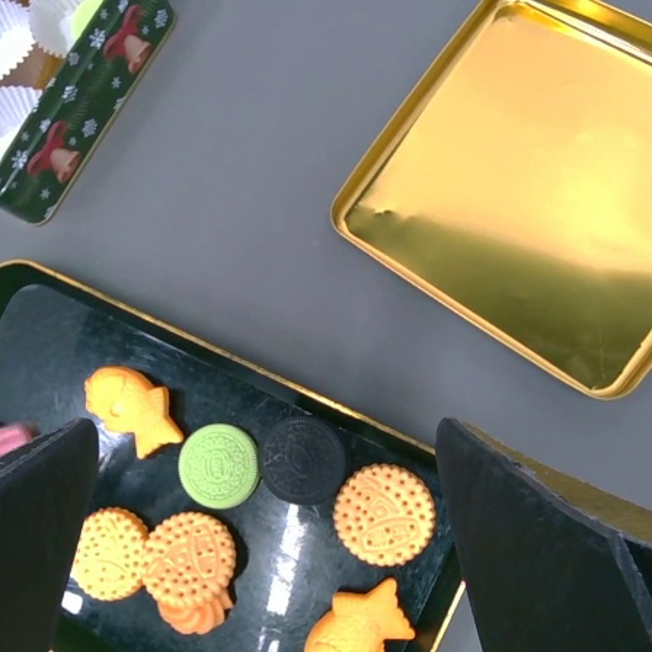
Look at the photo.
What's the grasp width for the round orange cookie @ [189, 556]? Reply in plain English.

To grasp the round orange cookie @ [189, 556], the gripper must open about 4.5 cm.

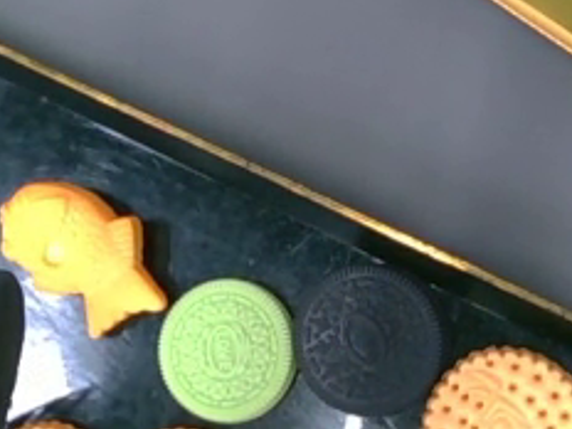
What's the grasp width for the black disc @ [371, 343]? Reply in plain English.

To grasp the black disc @ [371, 343], the gripper must open about 4.3 cm.

